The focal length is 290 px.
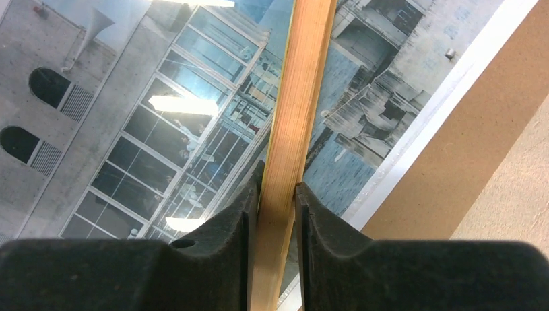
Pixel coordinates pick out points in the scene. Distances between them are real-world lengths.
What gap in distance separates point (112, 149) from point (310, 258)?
124 mm

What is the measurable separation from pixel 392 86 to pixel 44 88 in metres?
0.179

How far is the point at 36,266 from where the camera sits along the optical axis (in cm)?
3.2

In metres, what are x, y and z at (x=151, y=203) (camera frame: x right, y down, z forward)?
(-0.067, 0.026, 0.161)

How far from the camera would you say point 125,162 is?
0.157 m

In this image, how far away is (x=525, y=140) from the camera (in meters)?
0.160

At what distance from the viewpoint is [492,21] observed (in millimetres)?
146

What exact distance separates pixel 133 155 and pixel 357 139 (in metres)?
0.120

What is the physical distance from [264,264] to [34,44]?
0.159 metres

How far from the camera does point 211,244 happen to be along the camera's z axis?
0.242 feet

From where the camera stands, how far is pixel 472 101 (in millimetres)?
154

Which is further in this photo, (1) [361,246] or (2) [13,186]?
(2) [13,186]

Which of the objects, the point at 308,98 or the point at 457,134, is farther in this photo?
the point at 457,134

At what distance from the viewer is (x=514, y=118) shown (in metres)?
0.157

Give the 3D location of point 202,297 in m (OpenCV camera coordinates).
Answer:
(-0.013, 0.025, 0.051)

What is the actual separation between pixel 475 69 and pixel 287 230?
128 millimetres

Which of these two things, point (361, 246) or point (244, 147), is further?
point (244, 147)

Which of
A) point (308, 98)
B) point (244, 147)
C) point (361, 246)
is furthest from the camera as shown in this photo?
point (244, 147)

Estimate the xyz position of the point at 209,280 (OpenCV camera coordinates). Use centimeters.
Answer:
(-1.2, 2.2, 5.2)

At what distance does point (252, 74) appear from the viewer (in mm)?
149

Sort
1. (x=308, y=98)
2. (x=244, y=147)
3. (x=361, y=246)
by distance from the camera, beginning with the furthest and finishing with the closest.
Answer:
(x=244, y=147)
(x=308, y=98)
(x=361, y=246)

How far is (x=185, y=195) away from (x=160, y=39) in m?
0.081

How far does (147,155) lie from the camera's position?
156mm
